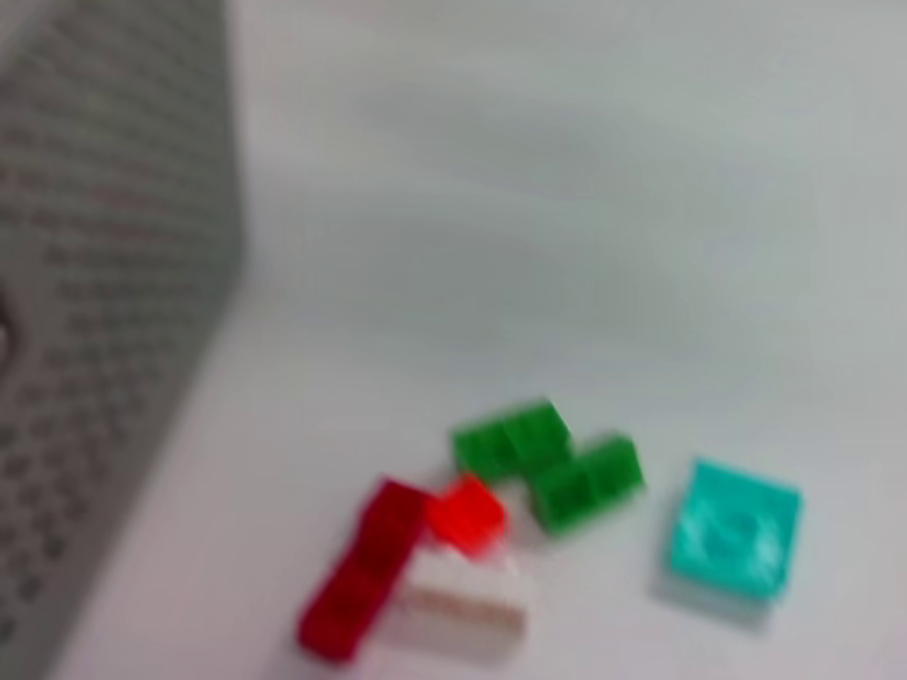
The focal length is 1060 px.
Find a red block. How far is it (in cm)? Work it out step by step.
Position in the image: (467, 518)
Endpoints: (446, 493), (490, 544)
Apparent size = √((490 − 446)² + (544 − 493)²) = 67 px
Actual size ≈ 1.8 cm
Depth = focal length × actual size ÷ apparent size = 1060 × 1.8 ÷ 67 = 28.5 cm
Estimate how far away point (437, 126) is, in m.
0.42
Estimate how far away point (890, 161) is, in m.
0.43
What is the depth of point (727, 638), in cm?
27.7
